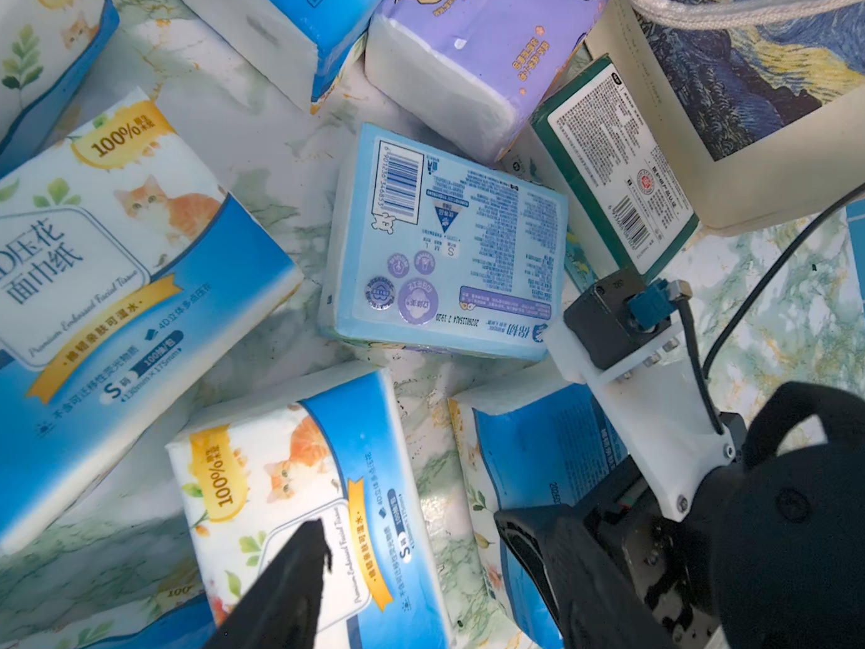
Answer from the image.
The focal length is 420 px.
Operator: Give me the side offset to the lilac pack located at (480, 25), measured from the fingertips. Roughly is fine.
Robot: That's 27 mm right.
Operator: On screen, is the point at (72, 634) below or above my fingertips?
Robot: The point at (72, 634) appears below the fingertips in the camera image.
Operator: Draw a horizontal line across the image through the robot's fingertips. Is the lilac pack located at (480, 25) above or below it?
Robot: The lilac pack located at (480, 25) appears above the robot's fingertips in the image.
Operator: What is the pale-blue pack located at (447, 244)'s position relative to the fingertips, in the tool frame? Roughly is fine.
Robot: About 8 mm right, 14 mm up and 153 mm forward.
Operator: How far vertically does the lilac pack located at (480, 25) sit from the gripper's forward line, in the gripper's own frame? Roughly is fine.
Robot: Jog 113 mm up.
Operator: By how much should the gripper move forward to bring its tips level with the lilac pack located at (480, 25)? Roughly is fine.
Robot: I'd say 209 mm.
